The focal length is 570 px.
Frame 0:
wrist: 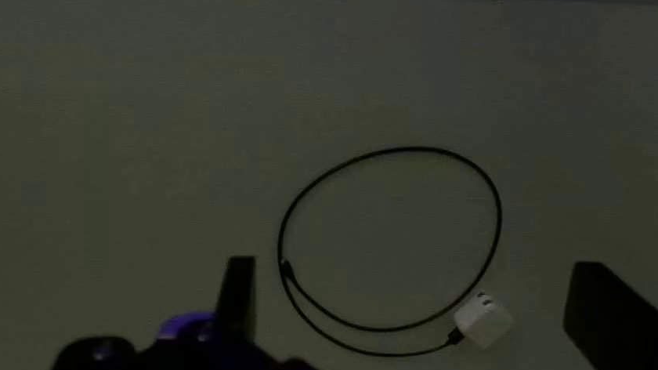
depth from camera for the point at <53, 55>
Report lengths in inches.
approximately 16.3in
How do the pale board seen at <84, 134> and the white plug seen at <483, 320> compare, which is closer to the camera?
the pale board
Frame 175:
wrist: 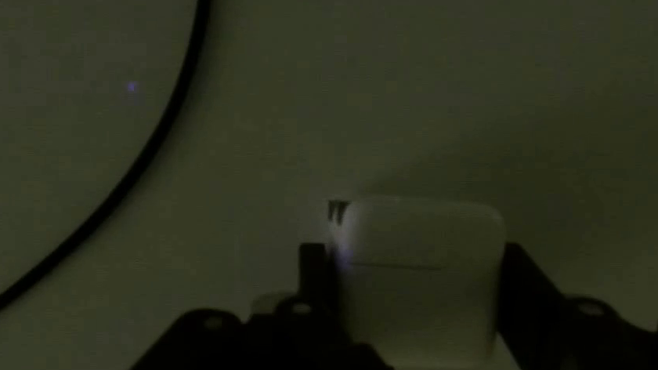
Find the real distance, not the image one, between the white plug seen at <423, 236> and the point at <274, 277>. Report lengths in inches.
approximately 2.3in
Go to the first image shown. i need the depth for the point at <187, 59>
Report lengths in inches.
approximately 17.1in
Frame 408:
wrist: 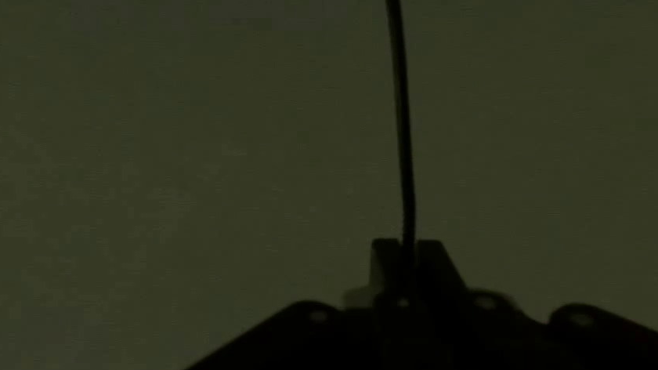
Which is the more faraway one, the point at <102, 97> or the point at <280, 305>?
the point at <280, 305>
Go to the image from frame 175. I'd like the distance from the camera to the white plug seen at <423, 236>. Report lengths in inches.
approximately 5.6in
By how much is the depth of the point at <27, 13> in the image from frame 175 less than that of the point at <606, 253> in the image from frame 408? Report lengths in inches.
4.8in
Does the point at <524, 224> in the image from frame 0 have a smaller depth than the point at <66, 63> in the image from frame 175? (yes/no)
no
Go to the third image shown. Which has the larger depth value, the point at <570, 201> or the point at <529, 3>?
the point at <570, 201>
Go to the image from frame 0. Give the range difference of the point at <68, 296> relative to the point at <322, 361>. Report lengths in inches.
approximately -3.7in
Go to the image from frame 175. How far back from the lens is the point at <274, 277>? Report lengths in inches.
approximately 7.2in
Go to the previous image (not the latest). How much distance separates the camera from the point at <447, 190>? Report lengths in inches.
approximately 7.4in
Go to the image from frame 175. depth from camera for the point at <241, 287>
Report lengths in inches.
approximately 7.1in
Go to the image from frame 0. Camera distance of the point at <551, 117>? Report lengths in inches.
approximately 20.6in
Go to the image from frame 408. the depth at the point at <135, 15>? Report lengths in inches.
approximately 7.9in
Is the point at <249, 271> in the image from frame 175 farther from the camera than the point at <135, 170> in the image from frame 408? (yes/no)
no
